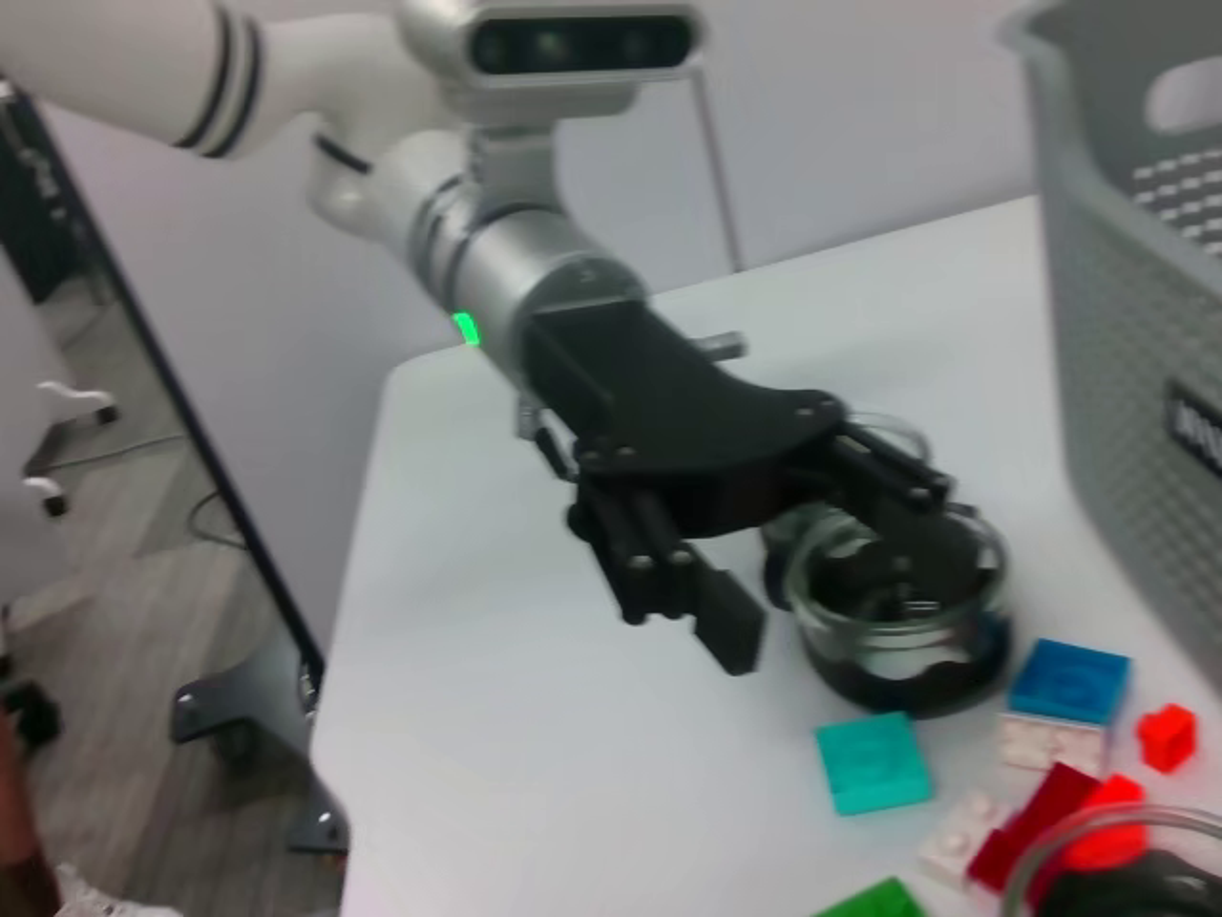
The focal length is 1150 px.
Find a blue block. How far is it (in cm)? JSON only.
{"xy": [875, 768], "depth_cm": 38.3}
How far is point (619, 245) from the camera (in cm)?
74.7
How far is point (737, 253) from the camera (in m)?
0.76
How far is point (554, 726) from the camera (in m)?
0.45
